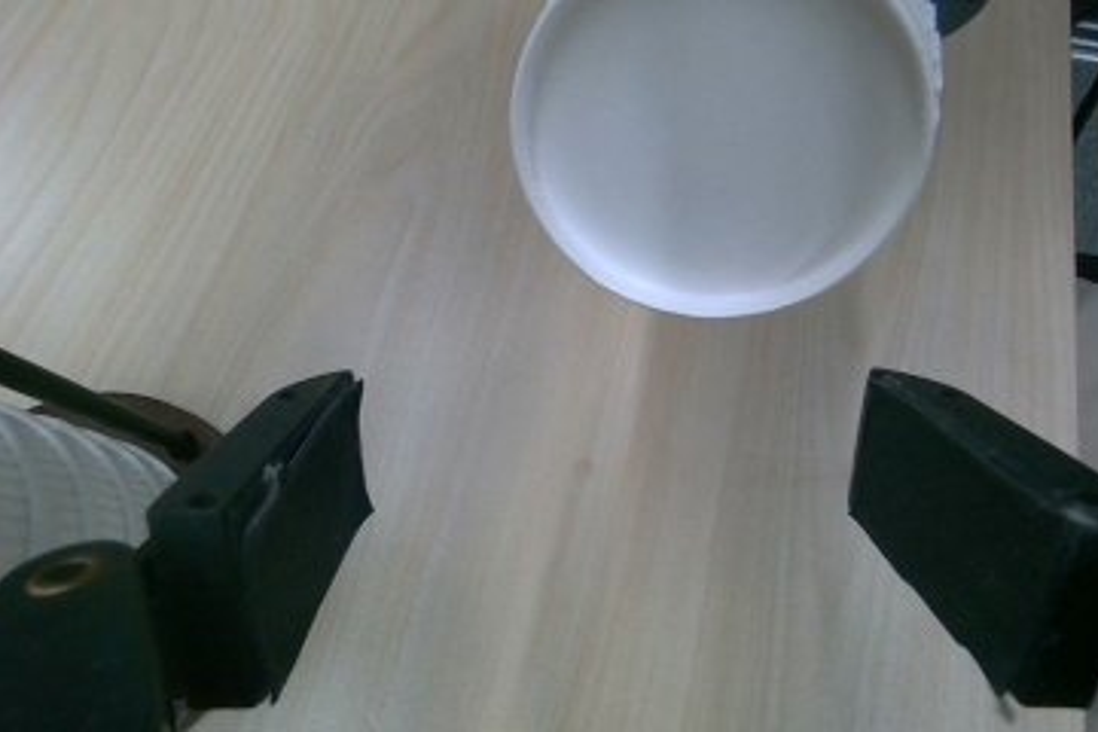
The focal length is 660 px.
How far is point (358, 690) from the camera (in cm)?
18.5
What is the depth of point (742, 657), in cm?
18.7
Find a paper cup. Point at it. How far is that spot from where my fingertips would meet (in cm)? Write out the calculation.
Where the fingertips would meet: at (599, 410), depth ≈ 11.4 cm
Paper cup: at (724, 120), depth ≈ 9.5 cm
Ahead = object depth - fingertip depth = 9.5 - 11.4 = -1.9 cm
Right of the fingertips ≈ 1.6 cm
Down from the fingertips ≈ -4.3 cm
Total distance = √(ahead² + right² + down²) = √((-1.9)² + 1.6² + (-4.3)²) = 5.0 cm
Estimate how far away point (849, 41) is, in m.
0.085
